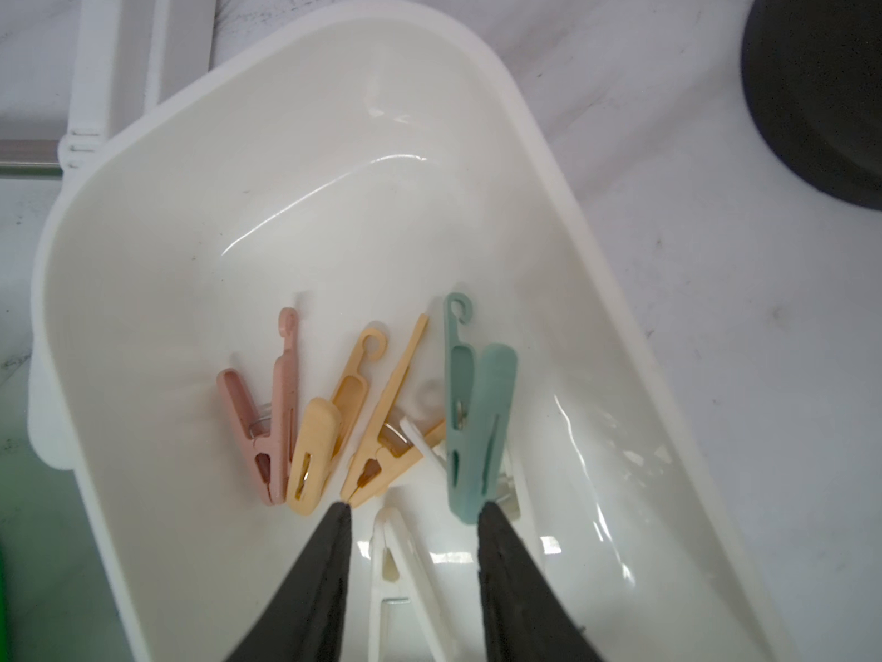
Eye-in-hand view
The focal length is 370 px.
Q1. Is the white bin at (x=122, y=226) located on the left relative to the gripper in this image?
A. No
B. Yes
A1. B

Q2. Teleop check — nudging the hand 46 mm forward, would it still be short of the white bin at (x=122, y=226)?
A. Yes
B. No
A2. A

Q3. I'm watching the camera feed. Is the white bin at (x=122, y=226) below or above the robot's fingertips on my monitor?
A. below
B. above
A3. B

